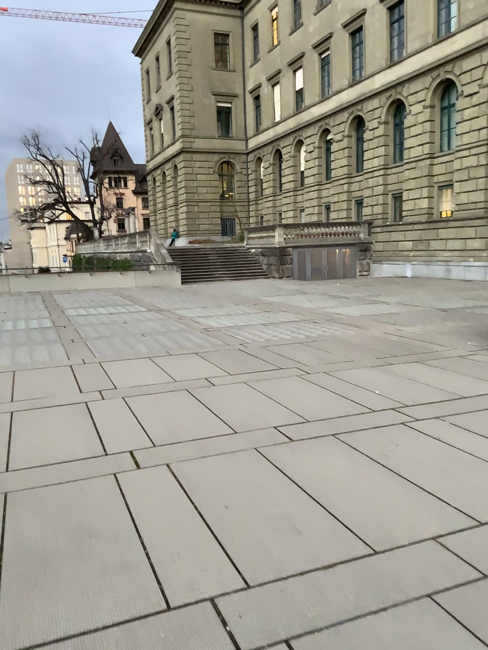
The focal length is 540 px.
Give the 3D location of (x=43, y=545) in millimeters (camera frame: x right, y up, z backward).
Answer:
(-1121, -1282, -3029)

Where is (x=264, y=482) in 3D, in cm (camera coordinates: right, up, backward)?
(15, -116, -380)

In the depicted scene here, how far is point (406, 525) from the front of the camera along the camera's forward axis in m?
3.18

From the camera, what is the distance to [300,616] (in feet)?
7.85

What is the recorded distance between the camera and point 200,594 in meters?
2.58

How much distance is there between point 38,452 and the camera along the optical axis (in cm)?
444

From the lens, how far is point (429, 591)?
2.56 metres

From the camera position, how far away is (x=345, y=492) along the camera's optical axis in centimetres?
362

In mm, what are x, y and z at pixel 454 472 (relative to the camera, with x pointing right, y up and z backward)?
(1540, -1123, -3918)

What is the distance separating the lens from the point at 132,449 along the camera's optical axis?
447cm

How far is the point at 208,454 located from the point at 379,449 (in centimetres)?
137

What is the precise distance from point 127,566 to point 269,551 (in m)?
0.76

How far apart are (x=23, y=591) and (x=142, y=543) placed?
66cm

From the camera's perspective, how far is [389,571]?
8.94 ft

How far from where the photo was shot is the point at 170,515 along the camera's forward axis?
11.0 feet
